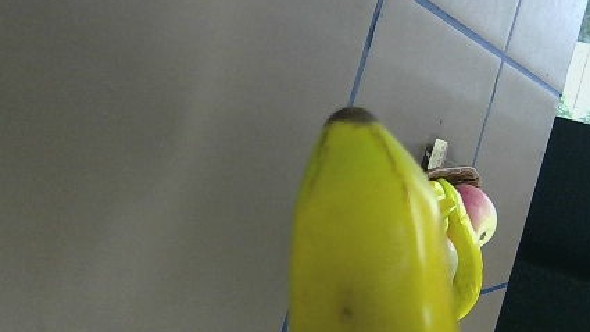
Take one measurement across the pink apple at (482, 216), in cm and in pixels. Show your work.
Physical size: about 7.1 cm
Endpoints: (470, 185), (491, 236)
Size in pixels = sqrt((491 - 470)^2 + (236 - 185)^2) = 55 px
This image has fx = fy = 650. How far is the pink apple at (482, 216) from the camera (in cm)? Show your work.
Depth = focal length * physical size / size in pixels = 650 * 7.1 / 55 = 83.9 cm
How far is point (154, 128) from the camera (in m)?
0.440
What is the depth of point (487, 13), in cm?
89.4
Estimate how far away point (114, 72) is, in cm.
40.3
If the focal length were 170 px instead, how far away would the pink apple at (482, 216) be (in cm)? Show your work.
Depth = focal length * physical size / size in pixels = 170 * 7.1 / 55 = 21.9 cm
